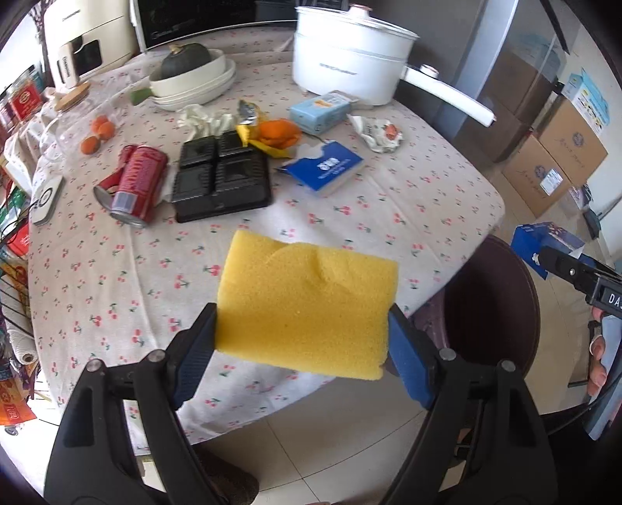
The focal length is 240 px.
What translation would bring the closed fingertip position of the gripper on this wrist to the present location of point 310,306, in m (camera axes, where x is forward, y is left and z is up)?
(-0.029, -0.005, 0.008)

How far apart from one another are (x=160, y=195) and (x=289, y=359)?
9.34 inches

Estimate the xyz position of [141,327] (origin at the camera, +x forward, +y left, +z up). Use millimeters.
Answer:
(186, 156, -81)

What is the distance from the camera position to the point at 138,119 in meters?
0.333

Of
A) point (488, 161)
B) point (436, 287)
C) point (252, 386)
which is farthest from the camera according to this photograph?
point (488, 161)

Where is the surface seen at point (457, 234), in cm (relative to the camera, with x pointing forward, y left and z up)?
(25.7, -19.9, 1.3)

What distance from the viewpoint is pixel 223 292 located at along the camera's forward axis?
0.103 metres

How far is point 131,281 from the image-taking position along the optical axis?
20.6cm

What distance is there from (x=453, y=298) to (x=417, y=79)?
45.2cm

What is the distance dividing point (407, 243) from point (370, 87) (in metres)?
0.294

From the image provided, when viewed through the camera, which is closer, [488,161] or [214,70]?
[214,70]

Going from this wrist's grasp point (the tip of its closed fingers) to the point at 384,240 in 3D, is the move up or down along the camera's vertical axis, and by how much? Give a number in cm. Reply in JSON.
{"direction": "up", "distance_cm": 4.0}

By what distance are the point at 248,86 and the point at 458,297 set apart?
624 mm

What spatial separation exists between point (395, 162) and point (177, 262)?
310 millimetres

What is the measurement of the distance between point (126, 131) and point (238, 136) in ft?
0.878

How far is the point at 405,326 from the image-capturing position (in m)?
0.087

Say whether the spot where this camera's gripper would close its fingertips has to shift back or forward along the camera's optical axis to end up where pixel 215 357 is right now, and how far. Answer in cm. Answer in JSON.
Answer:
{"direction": "forward", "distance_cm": 5.5}

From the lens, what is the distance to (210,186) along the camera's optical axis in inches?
9.01

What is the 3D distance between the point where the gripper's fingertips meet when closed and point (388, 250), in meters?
0.141

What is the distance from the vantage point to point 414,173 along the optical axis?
0.307 meters

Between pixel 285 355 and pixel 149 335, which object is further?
pixel 149 335

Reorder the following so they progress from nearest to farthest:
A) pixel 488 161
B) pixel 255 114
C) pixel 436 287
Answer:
pixel 436 287 < pixel 255 114 < pixel 488 161

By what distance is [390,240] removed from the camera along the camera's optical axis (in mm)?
241

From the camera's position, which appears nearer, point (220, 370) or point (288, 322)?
point (288, 322)

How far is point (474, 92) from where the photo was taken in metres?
0.342

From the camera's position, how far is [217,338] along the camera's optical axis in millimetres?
98

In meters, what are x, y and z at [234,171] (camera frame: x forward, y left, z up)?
(0.233, 0.068, 0.076)
